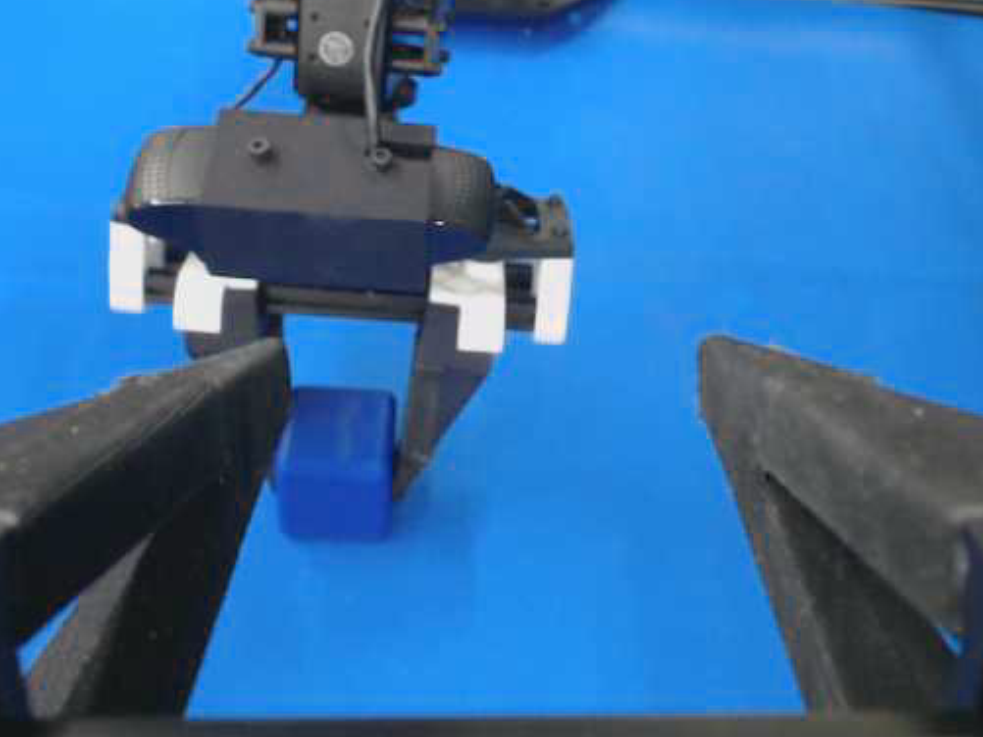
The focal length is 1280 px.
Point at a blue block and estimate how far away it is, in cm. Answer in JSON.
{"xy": [332, 467], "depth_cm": 42.5}
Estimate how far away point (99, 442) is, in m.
0.108
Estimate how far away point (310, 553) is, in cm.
45.4
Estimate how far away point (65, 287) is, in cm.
53.8
